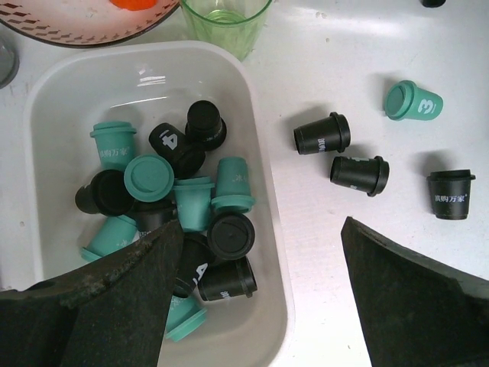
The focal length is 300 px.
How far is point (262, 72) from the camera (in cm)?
28.5
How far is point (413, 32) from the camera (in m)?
0.301
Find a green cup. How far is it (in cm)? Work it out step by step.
Pixel: (408, 101)
Endpoints: (413, 82), (413, 118)
Size in the image = 118 - 82 = 36 px
Actual size ≈ 3.2 cm
Depth = focal length * actual size / size in the image = 300 * 3.2 / 36 = 26.7 cm
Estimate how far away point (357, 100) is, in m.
0.289
